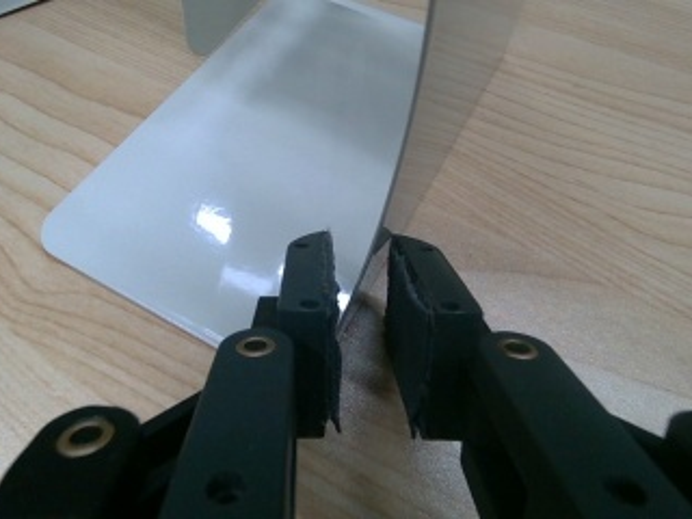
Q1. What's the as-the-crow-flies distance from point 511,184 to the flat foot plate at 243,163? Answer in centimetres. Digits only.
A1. 8

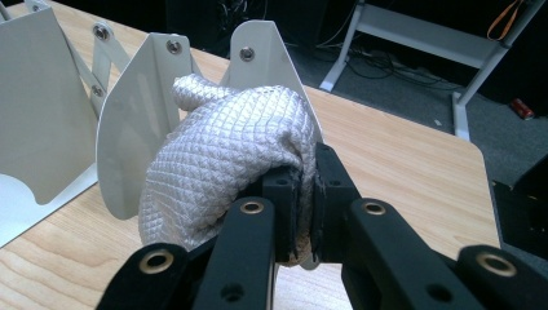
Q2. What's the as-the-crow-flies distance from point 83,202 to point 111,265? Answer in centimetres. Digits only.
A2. 7

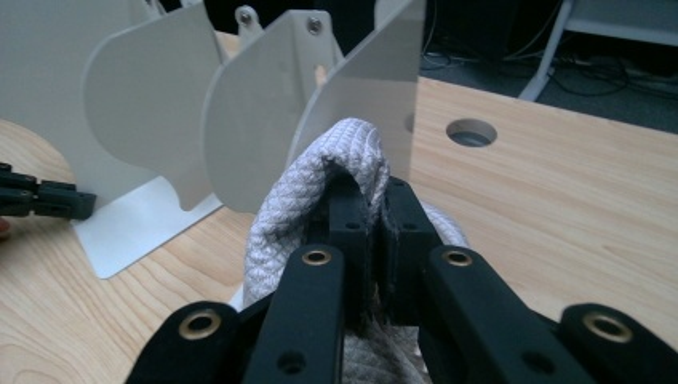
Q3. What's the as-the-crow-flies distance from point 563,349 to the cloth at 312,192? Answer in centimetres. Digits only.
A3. 6

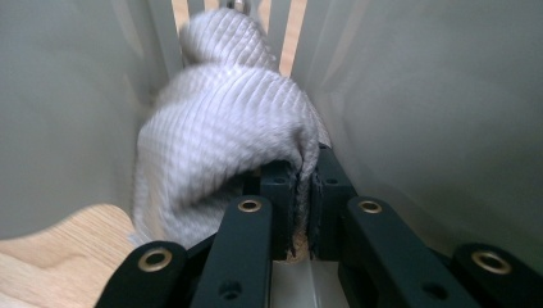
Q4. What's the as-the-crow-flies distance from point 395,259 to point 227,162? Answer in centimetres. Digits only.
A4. 5

